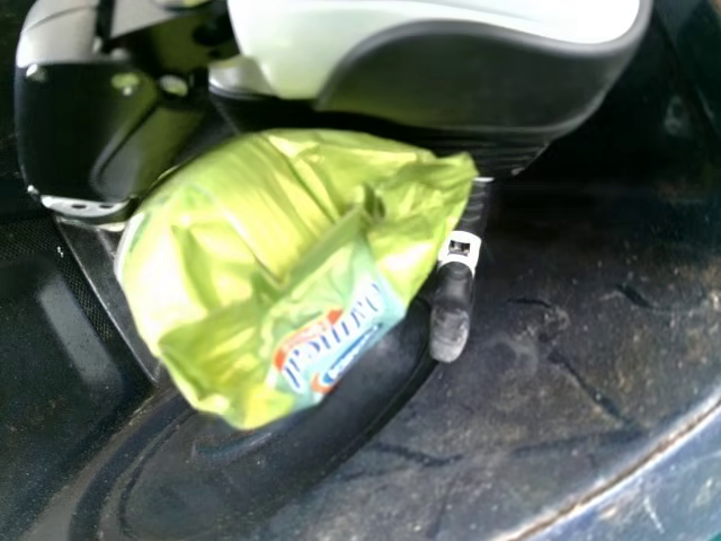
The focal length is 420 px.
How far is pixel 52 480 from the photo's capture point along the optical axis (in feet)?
0.594

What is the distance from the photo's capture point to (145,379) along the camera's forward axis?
1.044 ft

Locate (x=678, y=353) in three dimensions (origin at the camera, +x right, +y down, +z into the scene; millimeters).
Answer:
(51, 16, 64)

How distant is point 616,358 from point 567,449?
0.075 ft

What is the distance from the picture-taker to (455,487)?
0.221ft

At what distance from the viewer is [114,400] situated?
27.5 cm

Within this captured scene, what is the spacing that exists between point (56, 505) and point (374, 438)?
0.670 feet

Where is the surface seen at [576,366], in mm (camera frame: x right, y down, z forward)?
(38, 21, 79)

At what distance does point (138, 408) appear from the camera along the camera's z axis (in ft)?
0.927

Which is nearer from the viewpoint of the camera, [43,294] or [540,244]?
[540,244]

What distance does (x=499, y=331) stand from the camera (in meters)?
0.112

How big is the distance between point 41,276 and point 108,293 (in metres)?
0.070

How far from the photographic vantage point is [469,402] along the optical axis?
0.090 metres

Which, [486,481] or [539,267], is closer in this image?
[486,481]

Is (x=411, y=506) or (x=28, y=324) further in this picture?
(x=28, y=324)

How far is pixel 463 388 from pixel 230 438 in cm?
12.3

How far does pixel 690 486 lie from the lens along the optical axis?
0.168 feet

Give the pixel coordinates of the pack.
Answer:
(281, 258)
